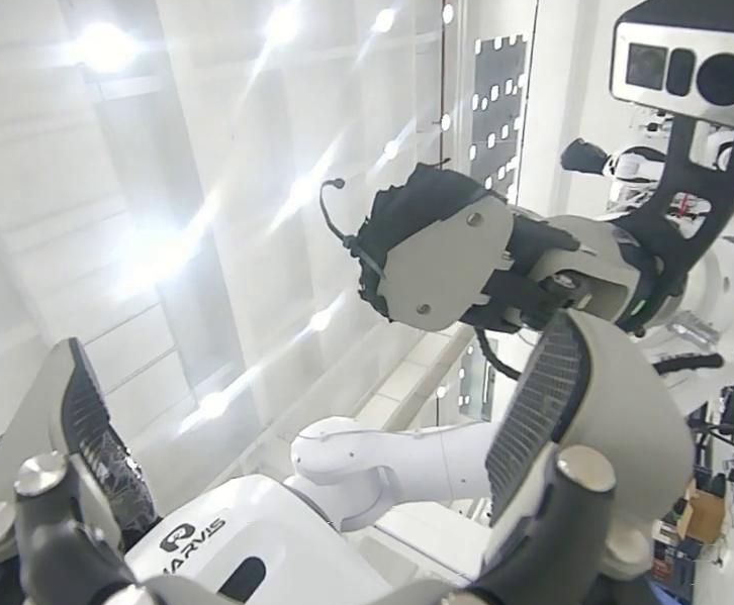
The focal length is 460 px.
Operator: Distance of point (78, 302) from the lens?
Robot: 2.57 meters
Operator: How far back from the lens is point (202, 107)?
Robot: 3.12 meters
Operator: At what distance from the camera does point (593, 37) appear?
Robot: 5.43 meters
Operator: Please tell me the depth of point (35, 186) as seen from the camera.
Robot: 2.22 meters
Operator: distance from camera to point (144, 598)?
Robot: 0.06 meters
